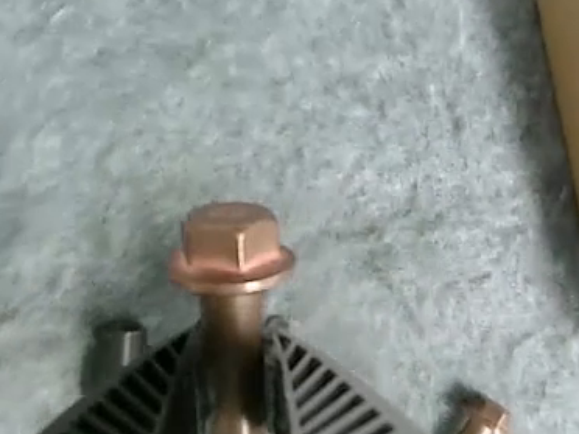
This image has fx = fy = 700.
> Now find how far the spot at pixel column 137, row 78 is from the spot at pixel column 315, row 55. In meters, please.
Roughly 0.062 m
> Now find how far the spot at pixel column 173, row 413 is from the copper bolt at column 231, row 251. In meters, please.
Roughly 0.028 m
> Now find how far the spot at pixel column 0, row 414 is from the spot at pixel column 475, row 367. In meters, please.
Roughly 0.171 m
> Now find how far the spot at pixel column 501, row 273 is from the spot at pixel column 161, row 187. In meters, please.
Roughly 0.129 m
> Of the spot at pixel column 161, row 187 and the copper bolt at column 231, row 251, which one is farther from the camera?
The spot at pixel column 161, row 187
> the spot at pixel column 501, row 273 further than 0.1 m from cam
Yes
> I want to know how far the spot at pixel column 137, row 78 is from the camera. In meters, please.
Roughly 0.239 m
